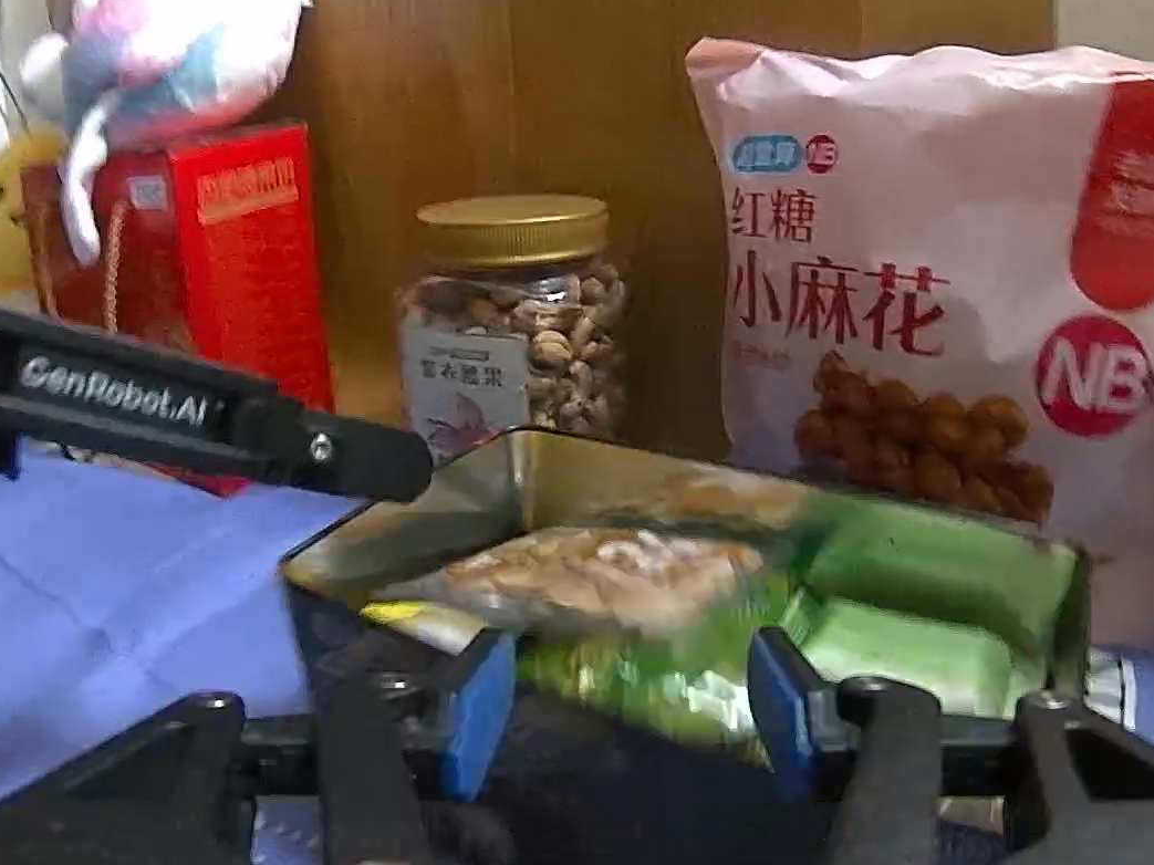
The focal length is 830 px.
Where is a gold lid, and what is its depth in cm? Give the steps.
Location: (479, 232)
Endpoints: (425, 236), (607, 224)
Span in pixels = sqrt((607 - 425)^2 + (236 - 224)^2) = 182 px
Actual span ≈ 8.0 cm
Depth = focal length * actual span / span in pixels = 830 * 8.0 / 182 = 36.5 cm
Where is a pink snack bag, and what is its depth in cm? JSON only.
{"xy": [970, 248], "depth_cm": 27.1}
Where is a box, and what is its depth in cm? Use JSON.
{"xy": [208, 222], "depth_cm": 37.8}
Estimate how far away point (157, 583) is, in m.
0.331
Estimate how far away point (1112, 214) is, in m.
0.251
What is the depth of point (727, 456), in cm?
41.4
